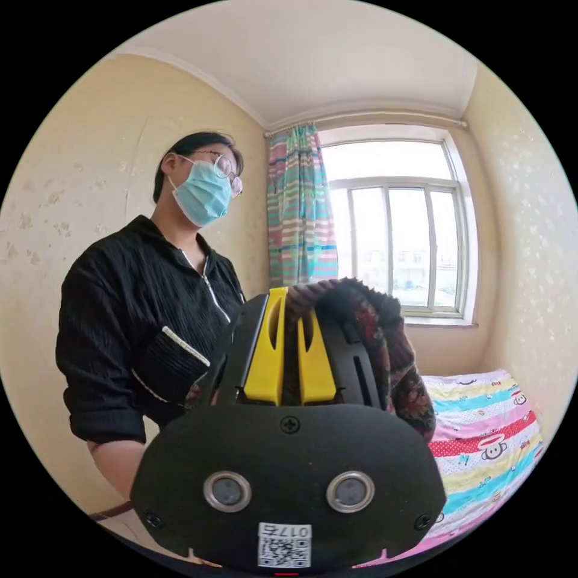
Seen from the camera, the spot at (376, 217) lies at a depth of 157.5cm.
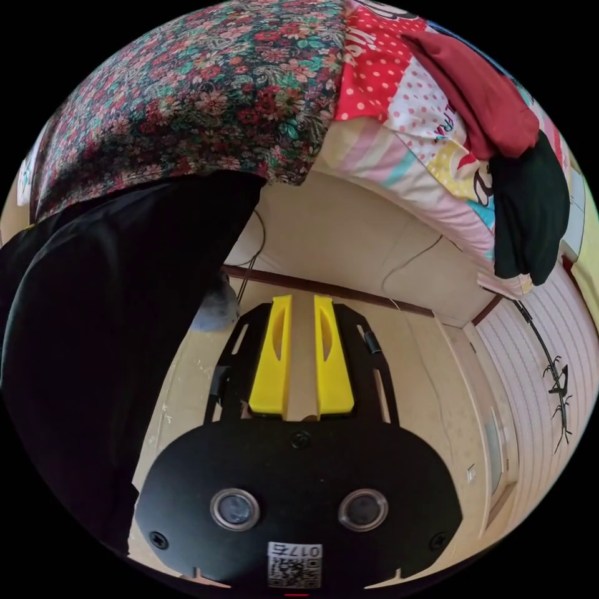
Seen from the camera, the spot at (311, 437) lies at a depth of 4.4cm.
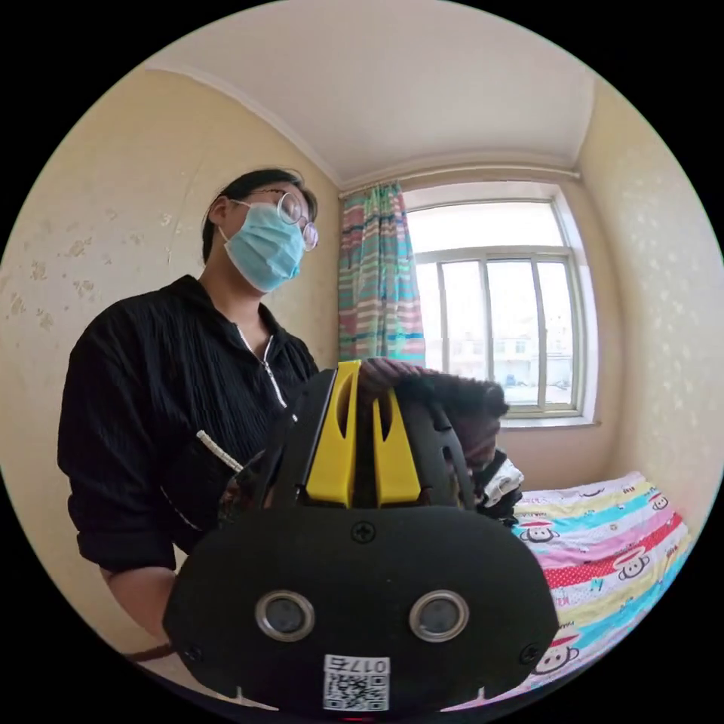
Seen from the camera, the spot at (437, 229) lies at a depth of 176.5cm.
